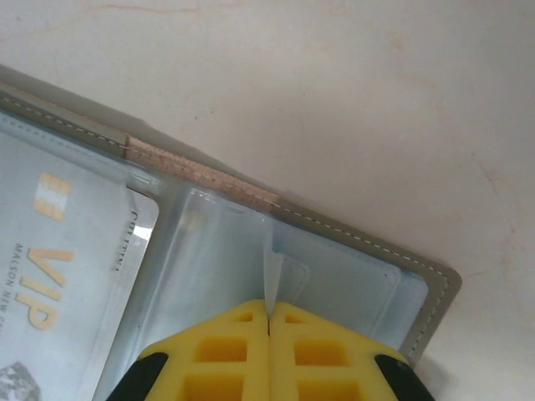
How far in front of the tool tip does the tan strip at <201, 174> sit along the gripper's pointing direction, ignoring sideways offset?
1.8 centimetres

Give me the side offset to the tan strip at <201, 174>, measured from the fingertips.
Left 2.0 centimetres

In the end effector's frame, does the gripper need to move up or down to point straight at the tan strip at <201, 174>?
Up

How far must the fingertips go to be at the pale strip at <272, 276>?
1.2 centimetres

